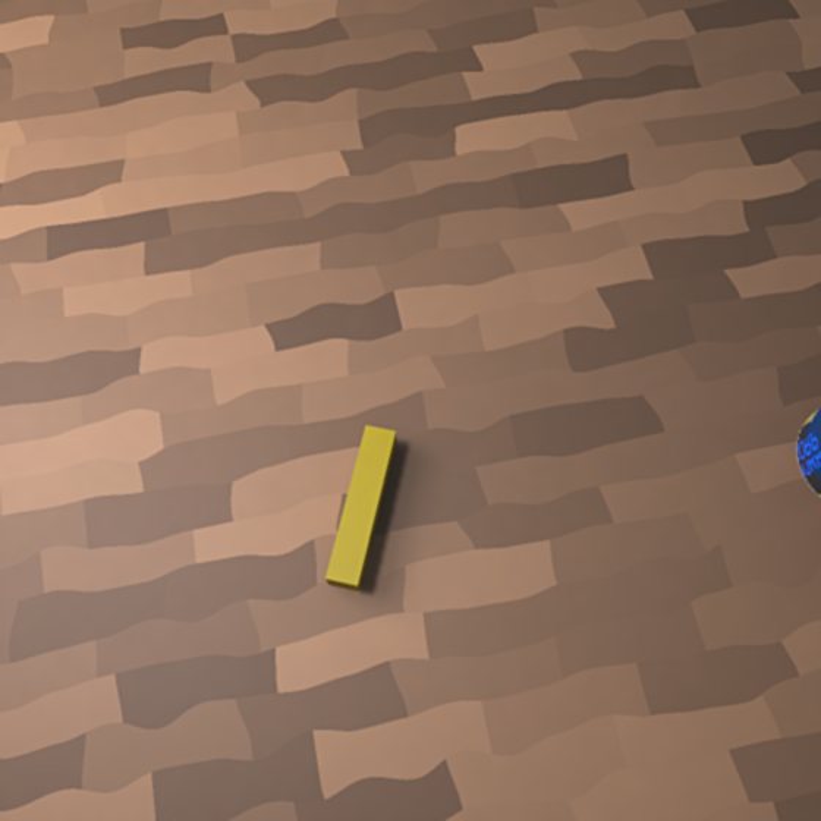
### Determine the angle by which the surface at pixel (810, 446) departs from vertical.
Approx. 0 deg.

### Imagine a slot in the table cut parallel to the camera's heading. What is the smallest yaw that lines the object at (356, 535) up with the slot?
Approx. 14 deg.

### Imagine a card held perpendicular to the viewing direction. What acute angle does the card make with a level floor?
Approx. 23 deg.

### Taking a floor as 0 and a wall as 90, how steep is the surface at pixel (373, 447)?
Approx. 0 deg.

